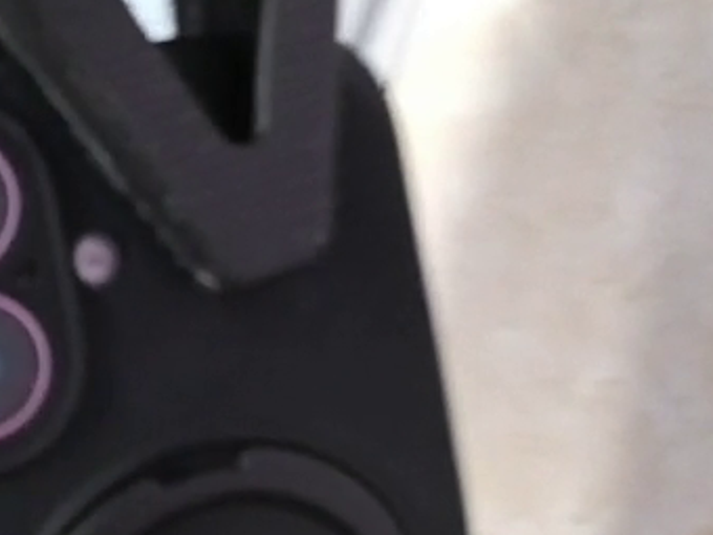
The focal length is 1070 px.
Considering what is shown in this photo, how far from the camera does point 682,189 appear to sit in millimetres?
266

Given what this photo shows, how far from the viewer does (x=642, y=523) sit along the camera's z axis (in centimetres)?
23.3

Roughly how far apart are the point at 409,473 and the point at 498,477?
0.120 m

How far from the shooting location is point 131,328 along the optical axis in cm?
11.5

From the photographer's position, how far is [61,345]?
0.361 ft

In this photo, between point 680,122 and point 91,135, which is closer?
point 91,135

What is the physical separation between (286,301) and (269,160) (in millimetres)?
17

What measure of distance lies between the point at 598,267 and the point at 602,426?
0.135ft

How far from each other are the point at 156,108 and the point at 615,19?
0.215 metres

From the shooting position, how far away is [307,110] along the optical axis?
12.1 centimetres

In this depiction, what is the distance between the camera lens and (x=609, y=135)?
0.917ft

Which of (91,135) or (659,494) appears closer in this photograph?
(91,135)

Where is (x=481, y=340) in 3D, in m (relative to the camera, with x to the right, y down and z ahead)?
(0.031, 0.018, 0.264)

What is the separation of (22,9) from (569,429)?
179 millimetres

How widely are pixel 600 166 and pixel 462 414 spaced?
7.5cm

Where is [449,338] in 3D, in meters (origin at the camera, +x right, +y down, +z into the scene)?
(0.023, 0.018, 0.267)

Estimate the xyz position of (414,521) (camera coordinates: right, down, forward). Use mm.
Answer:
(7, 32, 132)

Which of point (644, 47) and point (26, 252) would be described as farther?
point (644, 47)

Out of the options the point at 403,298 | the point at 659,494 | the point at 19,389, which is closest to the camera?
the point at 19,389

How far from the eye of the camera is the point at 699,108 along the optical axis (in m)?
0.275

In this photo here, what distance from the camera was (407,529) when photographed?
13.2cm

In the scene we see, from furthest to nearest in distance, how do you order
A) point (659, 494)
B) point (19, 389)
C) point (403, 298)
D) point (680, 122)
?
point (680, 122) → point (659, 494) → point (403, 298) → point (19, 389)

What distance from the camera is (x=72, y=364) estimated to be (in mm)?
111
